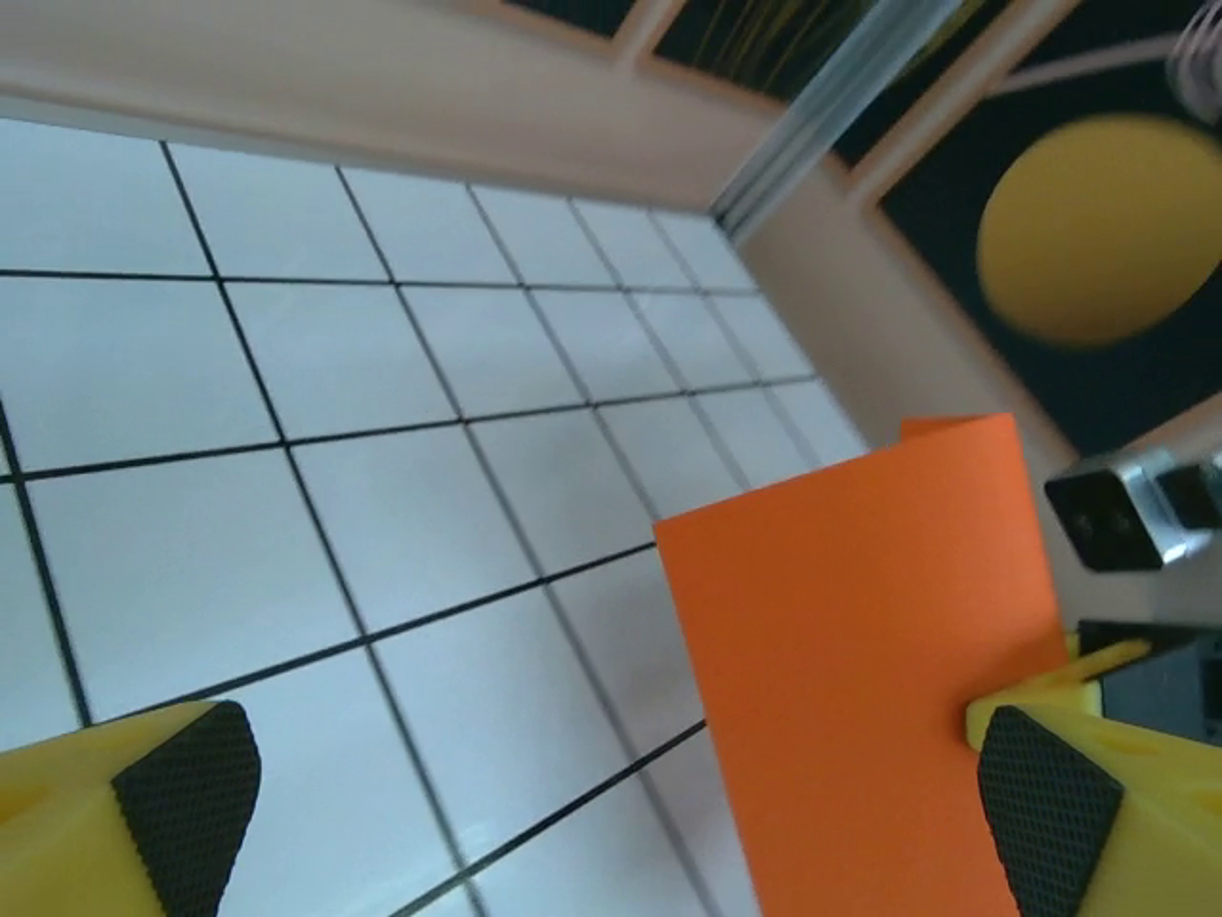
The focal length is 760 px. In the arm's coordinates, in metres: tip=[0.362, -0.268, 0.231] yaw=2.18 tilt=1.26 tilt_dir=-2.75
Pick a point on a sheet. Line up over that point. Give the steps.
Sheet: pixel (860, 652)
Going straight down, the gripper lands: below the image
Error right in the image ≈ 0.149 m
Error up in the image ≈ 0.088 m
Image right, in the arm's axes = (cos(yaw), sin(yaw)) = (cos(2.18), sin(2.18)) = (-0.572, 0.820)
Image up, in the arm's axes = (-sin(yaw), cos(yaw)) = (-0.820, -0.572)
Move = error right × image right + error up × image up = 0.149 × (-0.572, 0.820) + 0.088 × (-0.820, -0.572) = (-0.157, 0.072) m
Goal = tip + move = (0.362, -0.268) + (-0.157, 0.072) = (0.205, -0.196) m
Distance to move = √((-0.157)² + 0.072²) = 0.173 m
Lined up before the move (within 0.02 m)? 0.173 ≥ 0.02, so no
